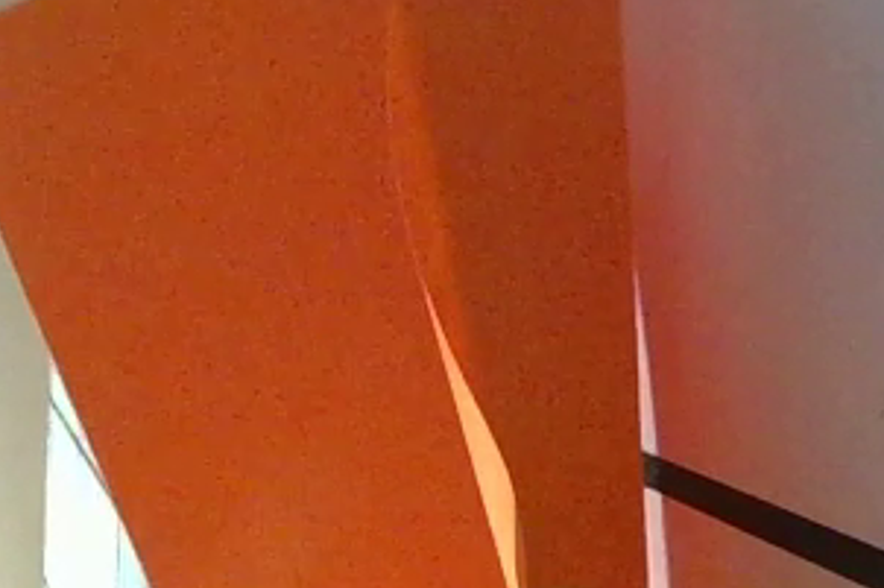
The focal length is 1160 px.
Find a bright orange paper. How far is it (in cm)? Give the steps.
Location: (300, 156)
Edges: (12, 251), (622, 107)
Size in the image = √((622 - 12)² + (251 - 107)²) = 627 px
Actual size ≈ 7.1 cm
Depth = focal length × actual size / size in the image = 1160 × 7.1 / 627 = 13.1 cm
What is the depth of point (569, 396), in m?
0.112
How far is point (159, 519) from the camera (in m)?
0.136
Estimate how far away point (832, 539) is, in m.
0.108
